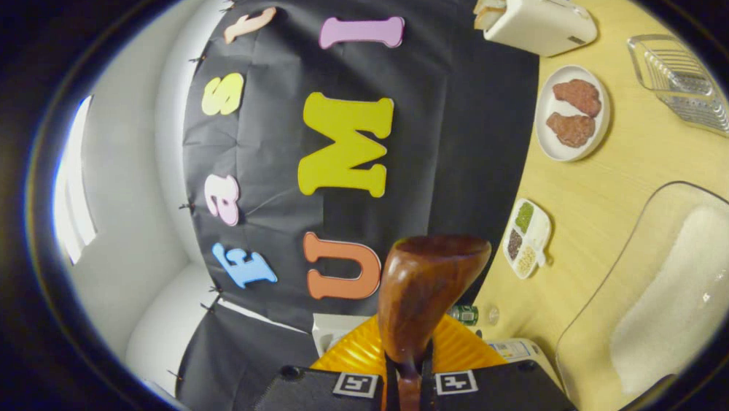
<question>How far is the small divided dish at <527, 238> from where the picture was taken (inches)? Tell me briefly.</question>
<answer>The distance from the camera to the small divided dish at <527, 238> is 15.6in.</answer>
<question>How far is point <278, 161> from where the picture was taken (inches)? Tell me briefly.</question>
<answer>The distance from the camera to point <278, 161> is 31.0in.</answer>
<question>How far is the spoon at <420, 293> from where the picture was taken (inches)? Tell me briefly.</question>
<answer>The distance from the camera to the spoon at <420, 293> is 2.7in.</answer>
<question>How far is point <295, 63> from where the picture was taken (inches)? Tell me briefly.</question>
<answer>The distance from the camera to point <295, 63> is 26.3in.</answer>
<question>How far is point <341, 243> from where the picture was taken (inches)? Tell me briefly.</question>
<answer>The distance from the camera to point <341, 243> is 31.8in.</answer>
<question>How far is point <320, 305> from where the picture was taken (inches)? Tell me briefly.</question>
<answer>The distance from the camera to point <320, 305> is 33.1in.</answer>
